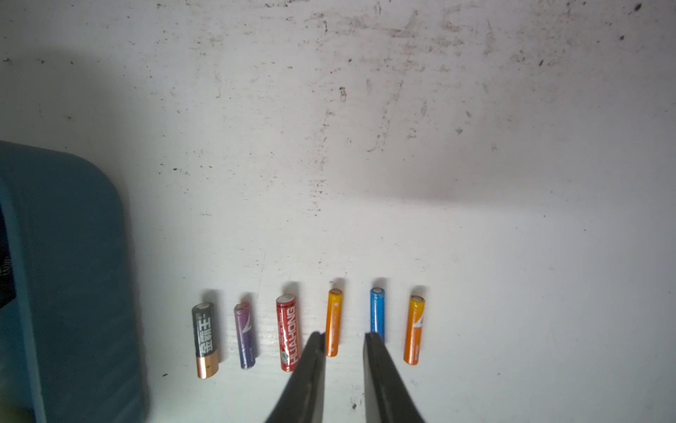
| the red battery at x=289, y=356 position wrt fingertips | left: 34 millimetres, down: 69 millimetres, forward: 41 millimetres |
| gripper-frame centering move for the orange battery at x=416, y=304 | right: 52 millimetres, down: 36 millimetres |
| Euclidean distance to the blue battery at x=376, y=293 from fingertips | 69 millimetres |
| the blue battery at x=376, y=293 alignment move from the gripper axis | right: 25 millimetres, down: 30 millimetres |
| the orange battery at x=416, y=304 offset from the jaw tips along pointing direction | 54 millimetres |
